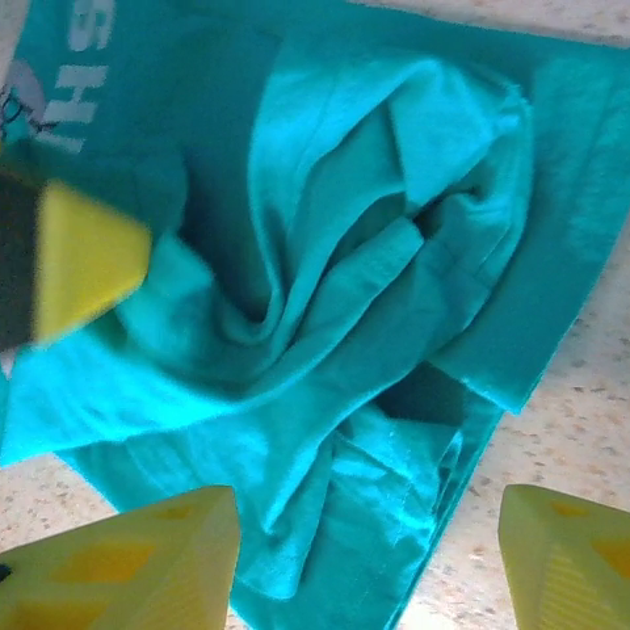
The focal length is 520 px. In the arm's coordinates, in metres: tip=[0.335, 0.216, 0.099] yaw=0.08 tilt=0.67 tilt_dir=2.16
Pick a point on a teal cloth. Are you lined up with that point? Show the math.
Teal cloth: at (382, 196)
Where the gripper would land, going straight down: (448, 456)
Offset right in the picture ≈ -0.014 m
Offset up in the picture ≈ 0.078 m
Picture right, in the arm's axes = (cos(yaw), sin(yaw)) = (cos(0.08), sin(0.08)) = (0.997, 0.080)
Picture up, in the arm's axes = (-sin(yaw), cos(yaw)) = (-0.080, 0.997)
Move = offset right × picture right + offset up × picture up = -0.014 × (0.997, 0.080) + 0.078 × (-0.080, 0.997) = (-0.020, 0.077) m
Goal = tip + move = (0.335, 0.216) + (-0.020, 0.077) = (0.315, 0.293) m
Length of the move = √((-0.020)² + 0.077²) = 0.080 m
Lined up (within 0.02 m)? 0.080 ≥ 0.02, so no
